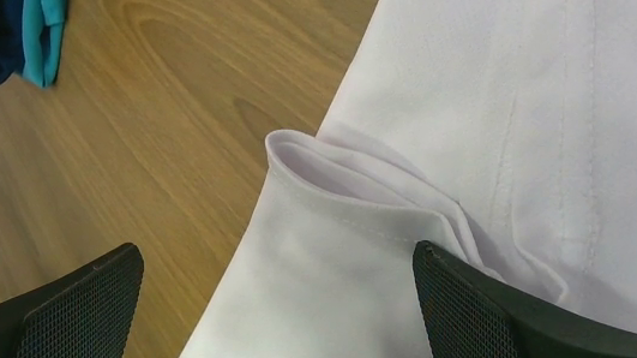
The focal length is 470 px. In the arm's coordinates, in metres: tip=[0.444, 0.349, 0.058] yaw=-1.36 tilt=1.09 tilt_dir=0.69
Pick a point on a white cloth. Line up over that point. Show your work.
White cloth: pixel (497, 127)
Where the gripper would land: (320, 246)
Error right in the picture ≈ 0.058 m
Error up in the picture ≈ 0.037 m
Picture right, in the arm's axes = (cos(yaw), sin(yaw)) = (cos(-1.36), sin(-1.36)) = (0.209, -0.978)
Picture up, in the arm's axes = (-sin(yaw), cos(yaw)) = (0.978, 0.209)
Move = error right × picture right + error up × picture up = 0.058 × (0.209, -0.978) + 0.037 × (0.978, 0.209) = (0.048, -0.049) m
Goal = tip + move = (0.444, 0.349) + (0.048, -0.049) = (0.492, 0.300) m
Distance to move = √(0.048² + (-0.049)²) = 0.069 m
Lined up before the move (within 0.02 m)? 0.069 ≥ 0.02, so no
